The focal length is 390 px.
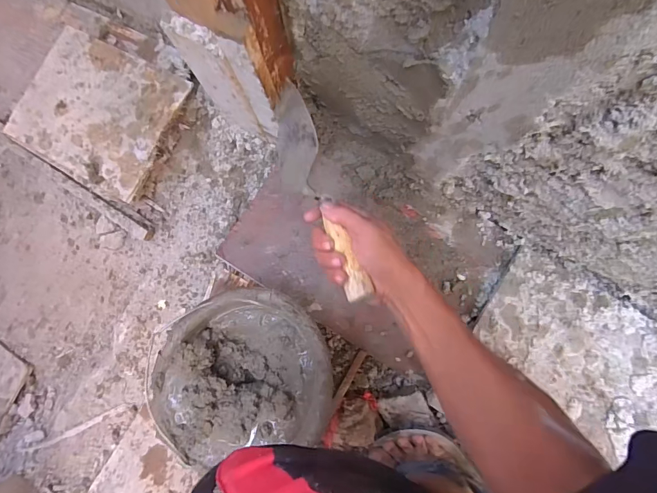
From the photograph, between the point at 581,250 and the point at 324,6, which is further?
the point at 581,250

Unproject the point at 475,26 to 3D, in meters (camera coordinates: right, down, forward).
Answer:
(0.117, -0.177, 0.320)

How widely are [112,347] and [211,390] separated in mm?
310

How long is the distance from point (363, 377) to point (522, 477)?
14.24 inches

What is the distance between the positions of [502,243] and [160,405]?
59.8 centimetres

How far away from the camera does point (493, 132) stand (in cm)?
42.8

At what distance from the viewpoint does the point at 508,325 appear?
64.7cm

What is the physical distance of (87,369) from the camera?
743mm

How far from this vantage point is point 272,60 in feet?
1.570

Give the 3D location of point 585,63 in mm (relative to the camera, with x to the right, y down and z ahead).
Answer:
(180, -129, 286)

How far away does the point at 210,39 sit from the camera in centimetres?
44.5

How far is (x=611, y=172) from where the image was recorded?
403 mm

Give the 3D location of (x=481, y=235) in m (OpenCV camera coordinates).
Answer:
(0.261, -0.018, 0.687)

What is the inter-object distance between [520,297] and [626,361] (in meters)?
0.181

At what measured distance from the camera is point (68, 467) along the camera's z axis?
0.686m

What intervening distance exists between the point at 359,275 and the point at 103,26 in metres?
0.742

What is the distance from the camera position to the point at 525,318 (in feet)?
2.120

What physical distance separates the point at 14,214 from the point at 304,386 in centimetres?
76.5

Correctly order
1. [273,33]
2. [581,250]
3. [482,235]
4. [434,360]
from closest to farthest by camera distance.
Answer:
1. [434,360]
2. [273,33]
3. [581,250]
4. [482,235]

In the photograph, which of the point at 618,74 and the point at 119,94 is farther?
the point at 119,94

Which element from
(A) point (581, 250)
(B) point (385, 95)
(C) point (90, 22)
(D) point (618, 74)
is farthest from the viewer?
(C) point (90, 22)

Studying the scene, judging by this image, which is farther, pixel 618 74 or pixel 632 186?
pixel 632 186

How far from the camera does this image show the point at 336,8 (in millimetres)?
416
